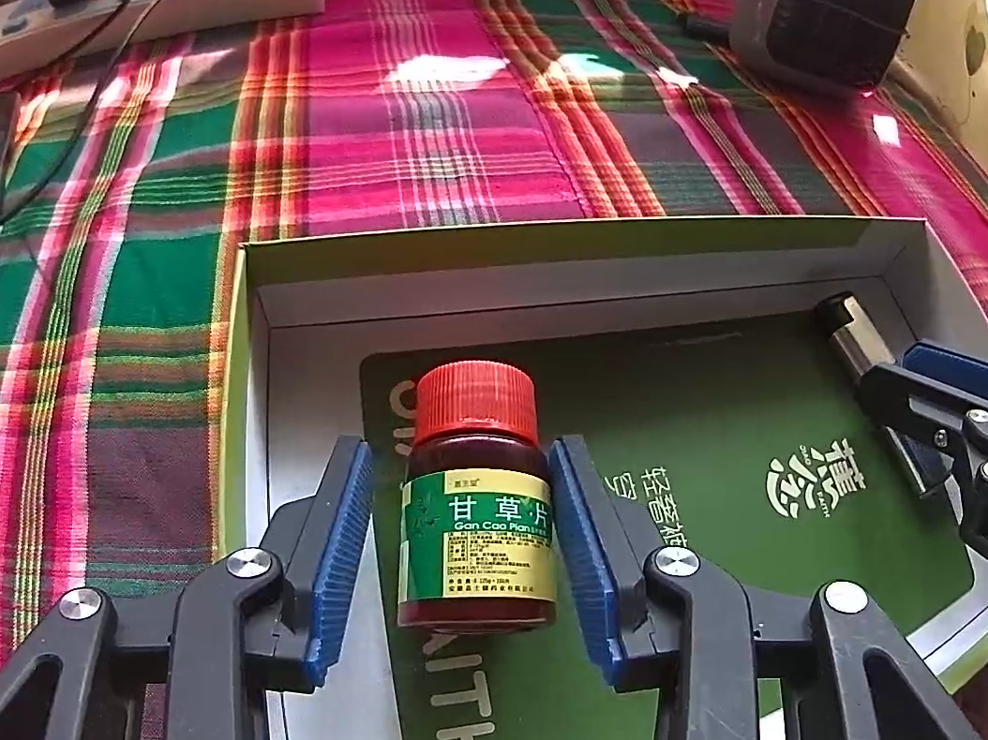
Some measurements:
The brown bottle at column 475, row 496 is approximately 2.8 centimeters in width.
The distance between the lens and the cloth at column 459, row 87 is 24.8 centimeters.
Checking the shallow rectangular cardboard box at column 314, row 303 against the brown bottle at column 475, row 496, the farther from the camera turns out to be the shallow rectangular cardboard box.
